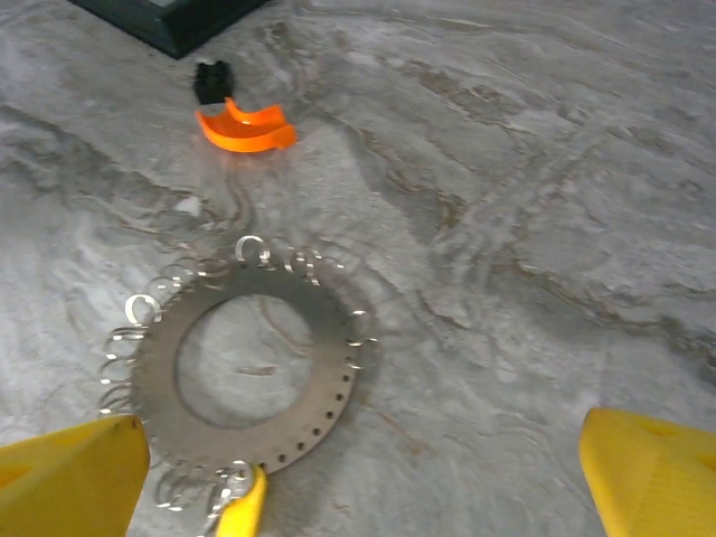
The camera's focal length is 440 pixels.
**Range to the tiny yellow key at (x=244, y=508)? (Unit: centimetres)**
21.9 cm

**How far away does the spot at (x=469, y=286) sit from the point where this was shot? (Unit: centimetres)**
28.6 cm

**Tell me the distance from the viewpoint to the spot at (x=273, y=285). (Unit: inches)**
11.6 in

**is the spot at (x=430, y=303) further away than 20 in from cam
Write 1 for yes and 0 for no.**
0

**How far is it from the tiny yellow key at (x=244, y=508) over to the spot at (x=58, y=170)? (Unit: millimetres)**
317 mm

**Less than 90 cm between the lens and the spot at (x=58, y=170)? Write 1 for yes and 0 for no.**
1

